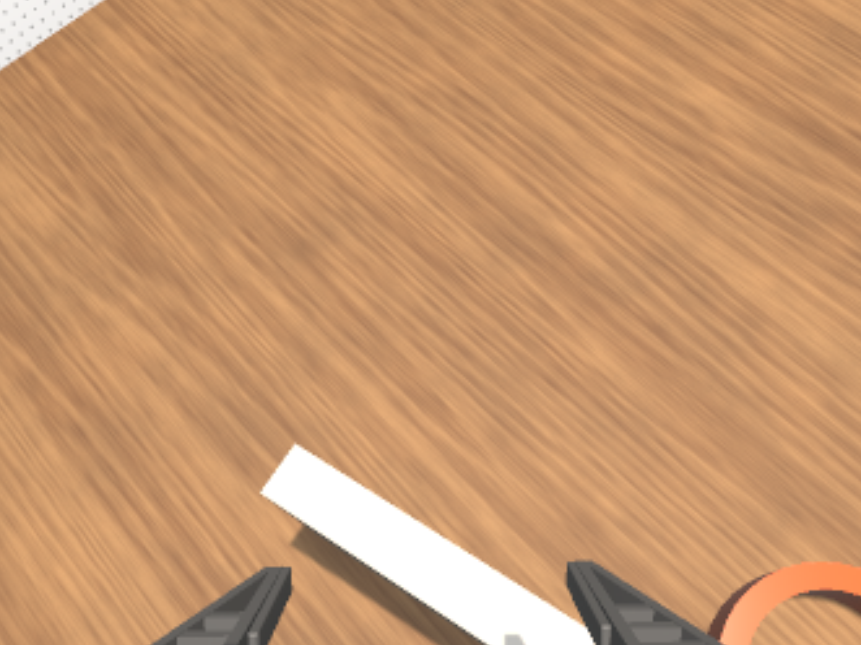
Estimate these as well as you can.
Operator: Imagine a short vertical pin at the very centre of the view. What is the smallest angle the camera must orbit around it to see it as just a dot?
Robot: roughly 27 deg
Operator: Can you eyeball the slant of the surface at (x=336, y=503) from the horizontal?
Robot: roughly 0 deg
